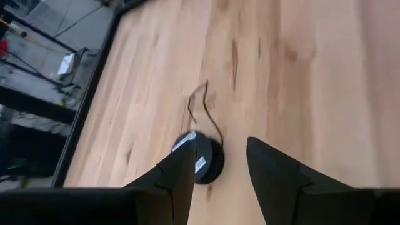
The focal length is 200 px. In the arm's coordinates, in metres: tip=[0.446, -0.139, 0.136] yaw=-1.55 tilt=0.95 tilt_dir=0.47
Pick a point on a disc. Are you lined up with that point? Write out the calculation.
Disc: pixel (204, 164)
Spot straight below the gripper: (282, 183)
Error right in the image ≈ -0.083 m
Error up in the image ≈ 0.027 m
Image right, in the arm's axes = (cos(yaw), sin(yaw)) = (cos(-1.55), sin(-1.55)) = (0.021, -1.000)
Image up, in the arm's axes = (-sin(yaw), cos(yaw)) = (1.000, 0.021)
Move = error right × image right + error up × image up = -0.083 × (0.021, -1.000) + 0.027 × (1.000, 0.021) = (0.025, 0.084) m
Goal = tip + move = (0.446, -0.139) + (0.025, 0.084) = (0.471, -0.055) m
Distance to move = √(0.025² + 0.084²) = 0.088 m
Lined up (within 0.02 m)? 0.088 ≥ 0.02, so no
